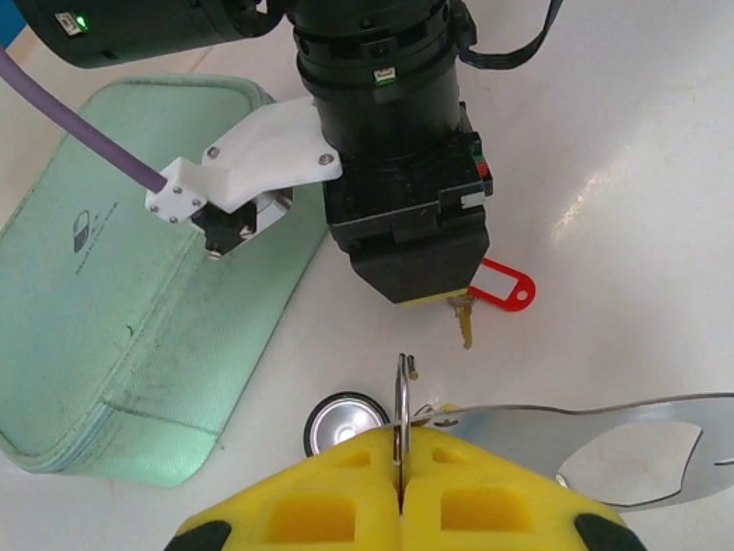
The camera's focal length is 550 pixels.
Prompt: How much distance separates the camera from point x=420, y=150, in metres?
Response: The depth is 0.203 m.

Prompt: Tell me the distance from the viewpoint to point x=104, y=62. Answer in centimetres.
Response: The camera is 17.8 cm from point x=104, y=62.

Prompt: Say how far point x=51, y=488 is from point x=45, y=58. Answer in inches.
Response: Best guess: 15.6 in.

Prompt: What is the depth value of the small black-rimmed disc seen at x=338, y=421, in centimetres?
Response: Its depth is about 29.2 cm.

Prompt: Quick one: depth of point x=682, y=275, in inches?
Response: The depth is 9.7 in.

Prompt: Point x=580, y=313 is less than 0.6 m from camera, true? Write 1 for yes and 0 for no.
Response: 1

